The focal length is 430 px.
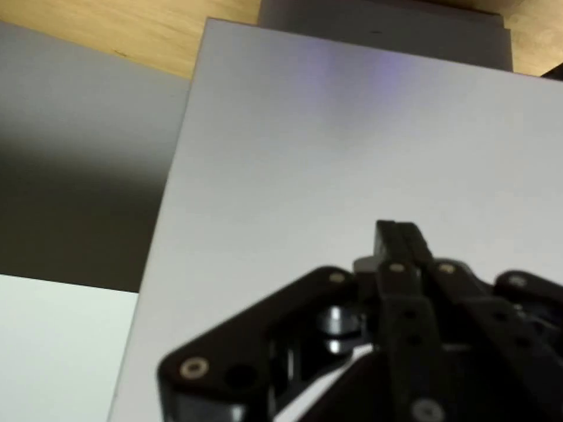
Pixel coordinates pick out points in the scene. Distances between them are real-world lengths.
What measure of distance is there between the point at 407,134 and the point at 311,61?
7.7 cm

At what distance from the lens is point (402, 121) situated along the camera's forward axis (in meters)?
0.264

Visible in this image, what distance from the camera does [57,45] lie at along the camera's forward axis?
0.939m

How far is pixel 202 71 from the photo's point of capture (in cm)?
26.5

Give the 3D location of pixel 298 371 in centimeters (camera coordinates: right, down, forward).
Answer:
(0.5, 4.1, 11.1)

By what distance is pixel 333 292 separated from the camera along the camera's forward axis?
11.2cm

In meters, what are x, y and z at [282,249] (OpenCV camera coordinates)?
(0.001, 0.021, 0.230)

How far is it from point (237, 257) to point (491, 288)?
0.443 ft

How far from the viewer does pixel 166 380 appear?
0.083 metres

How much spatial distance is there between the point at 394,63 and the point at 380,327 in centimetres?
22.7

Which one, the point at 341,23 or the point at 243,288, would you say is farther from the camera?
the point at 341,23

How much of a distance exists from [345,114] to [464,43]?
1.501 feet

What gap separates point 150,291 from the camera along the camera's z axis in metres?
0.217

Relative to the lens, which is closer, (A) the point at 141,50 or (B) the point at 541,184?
(B) the point at 541,184

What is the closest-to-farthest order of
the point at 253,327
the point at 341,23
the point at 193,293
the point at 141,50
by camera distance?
the point at 253,327 → the point at 193,293 → the point at 341,23 → the point at 141,50

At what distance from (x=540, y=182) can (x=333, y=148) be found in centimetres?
13.0

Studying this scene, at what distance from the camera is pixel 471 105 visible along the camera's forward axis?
27.1cm

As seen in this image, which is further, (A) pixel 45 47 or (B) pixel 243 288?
(A) pixel 45 47

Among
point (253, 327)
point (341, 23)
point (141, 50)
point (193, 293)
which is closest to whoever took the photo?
point (253, 327)

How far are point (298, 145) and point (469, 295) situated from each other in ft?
0.533

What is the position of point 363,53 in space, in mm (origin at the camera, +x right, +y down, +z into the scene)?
(54, -103, 279)

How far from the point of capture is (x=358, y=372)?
87 millimetres

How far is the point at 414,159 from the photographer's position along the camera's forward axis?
0.838 ft
